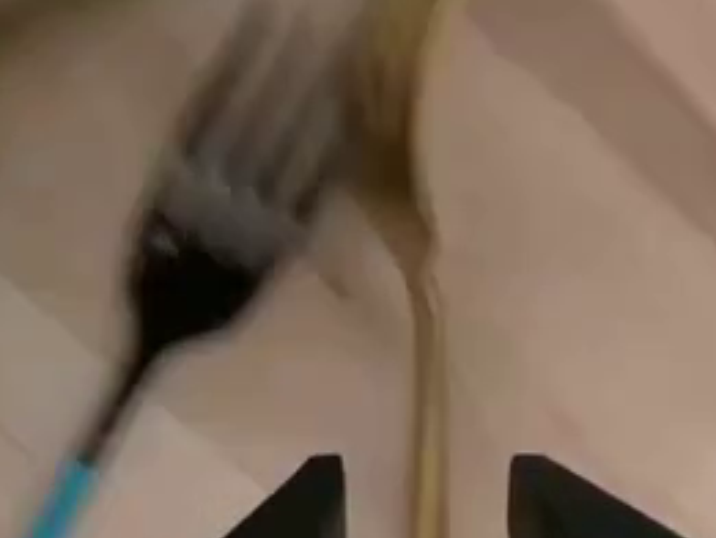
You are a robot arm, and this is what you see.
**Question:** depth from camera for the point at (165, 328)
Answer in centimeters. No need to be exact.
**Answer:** The point at (165, 328) sits about 14 centimeters away.

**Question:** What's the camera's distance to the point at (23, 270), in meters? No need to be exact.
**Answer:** Around 0.14 meters.

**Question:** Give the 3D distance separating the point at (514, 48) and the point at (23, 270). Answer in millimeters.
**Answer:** It's about 83 millimeters.

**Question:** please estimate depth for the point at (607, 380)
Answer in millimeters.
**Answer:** Roughly 148 millimeters from the viewpoint.

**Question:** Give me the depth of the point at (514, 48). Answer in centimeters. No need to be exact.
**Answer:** The camera is 14 centimeters from the point at (514, 48).

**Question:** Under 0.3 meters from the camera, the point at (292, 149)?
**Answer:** Yes

